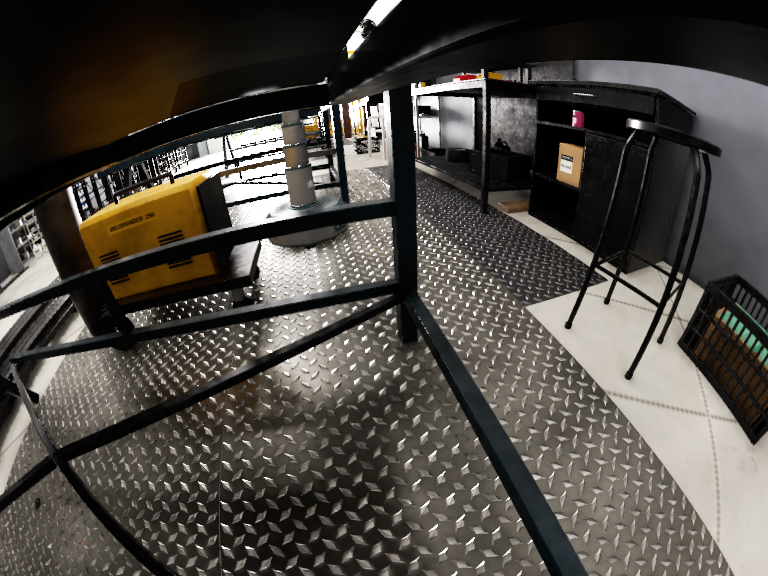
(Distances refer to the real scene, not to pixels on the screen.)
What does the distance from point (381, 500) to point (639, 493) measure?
0.647 m

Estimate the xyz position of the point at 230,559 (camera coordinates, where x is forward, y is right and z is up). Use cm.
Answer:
(40.9, -33.6, -59.4)

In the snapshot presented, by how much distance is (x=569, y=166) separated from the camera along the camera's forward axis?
1472 mm

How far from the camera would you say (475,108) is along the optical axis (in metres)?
2.896

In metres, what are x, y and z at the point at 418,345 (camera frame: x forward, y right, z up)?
(0.973, 0.113, -0.188)

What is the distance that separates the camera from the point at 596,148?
119.6cm

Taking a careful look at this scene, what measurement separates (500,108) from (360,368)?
2886 mm

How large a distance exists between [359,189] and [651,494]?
2.827 meters

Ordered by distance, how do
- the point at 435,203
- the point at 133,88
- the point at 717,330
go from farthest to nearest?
the point at 435,203
the point at 717,330
the point at 133,88

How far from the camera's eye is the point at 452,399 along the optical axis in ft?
2.568

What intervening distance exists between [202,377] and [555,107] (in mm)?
2435

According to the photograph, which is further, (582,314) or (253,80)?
(582,314)

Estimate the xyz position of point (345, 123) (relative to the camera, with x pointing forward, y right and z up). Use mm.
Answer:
(7955, -1133, 4840)

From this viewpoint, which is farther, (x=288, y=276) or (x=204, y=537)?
(x=288, y=276)

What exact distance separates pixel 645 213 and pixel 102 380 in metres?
2.561

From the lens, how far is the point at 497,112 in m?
2.582

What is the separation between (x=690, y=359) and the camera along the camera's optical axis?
0.713 m

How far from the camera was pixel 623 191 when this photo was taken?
1.113m

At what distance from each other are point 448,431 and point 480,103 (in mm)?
3322

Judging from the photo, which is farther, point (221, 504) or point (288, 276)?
point (288, 276)

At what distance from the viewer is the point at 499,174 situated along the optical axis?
2.074m

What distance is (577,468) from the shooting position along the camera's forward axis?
54.3 centimetres

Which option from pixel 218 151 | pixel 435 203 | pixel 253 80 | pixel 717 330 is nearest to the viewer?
pixel 253 80
